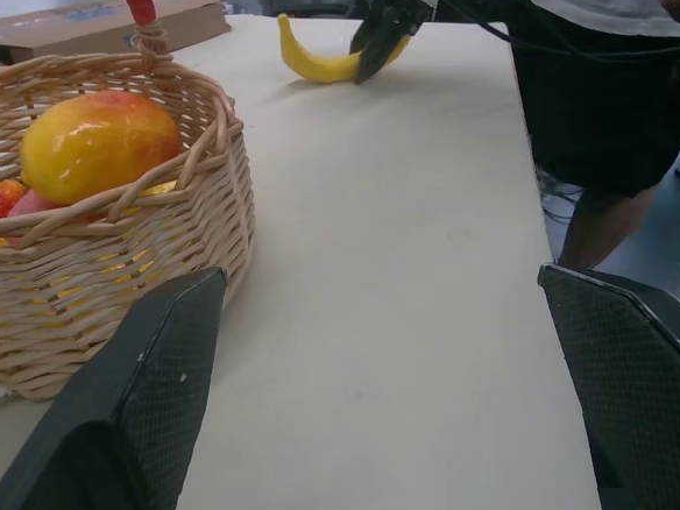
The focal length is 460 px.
Could you work out the distance between the spot at column 154, row 363 and the spot at column 245, row 225 (inches)? Return JSON.
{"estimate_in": 6.9}
Could you work out the distance between the spot at column 248, row 229 and the spot at column 380, row 391 (inches)? Return JSON.
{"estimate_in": 4.2}
Could you work out the distance between the spot at column 106, row 289 and the spot at column 184, row 469 (inches)? Return JSON.
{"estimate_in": 5.0}
